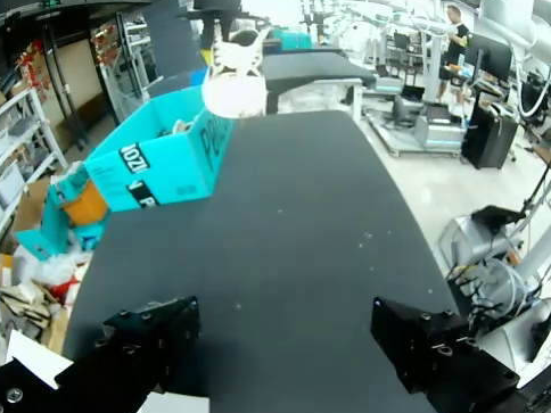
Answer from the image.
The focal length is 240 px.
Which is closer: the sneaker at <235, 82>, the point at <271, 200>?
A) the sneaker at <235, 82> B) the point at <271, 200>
A)
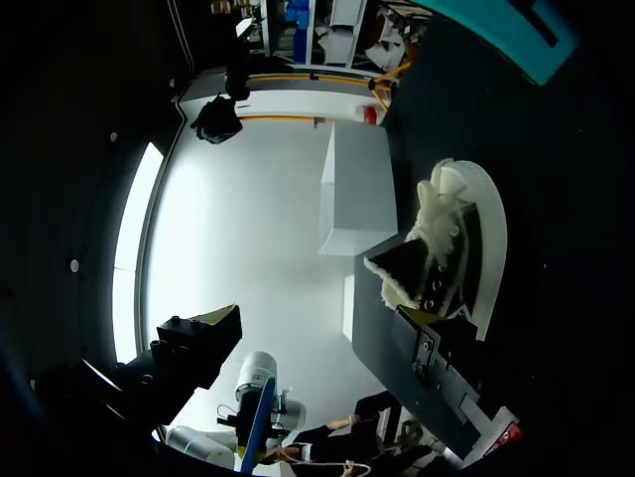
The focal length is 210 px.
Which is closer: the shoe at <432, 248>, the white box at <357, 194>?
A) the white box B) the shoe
B)
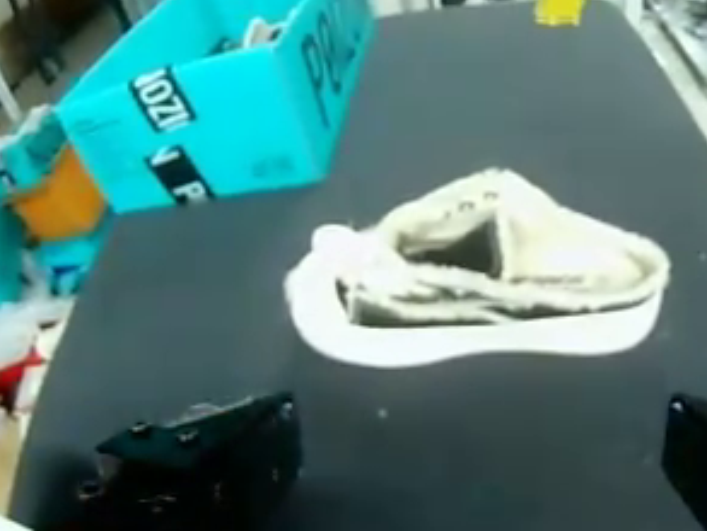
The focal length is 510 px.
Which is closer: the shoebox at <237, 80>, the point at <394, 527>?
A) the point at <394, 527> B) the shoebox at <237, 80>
A)
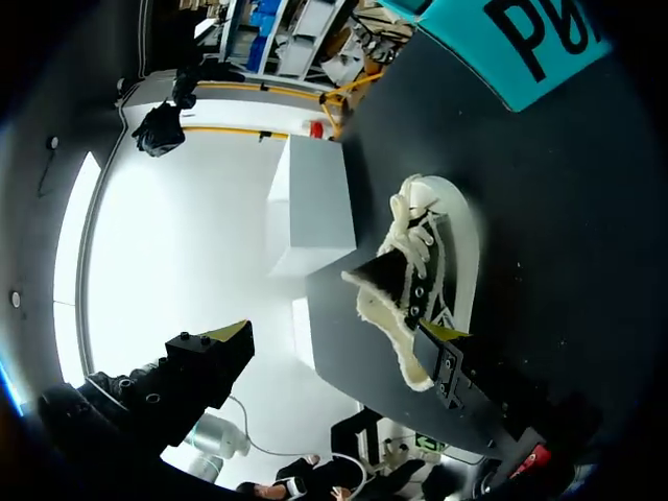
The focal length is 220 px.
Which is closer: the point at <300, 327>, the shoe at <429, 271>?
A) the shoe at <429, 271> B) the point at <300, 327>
A)
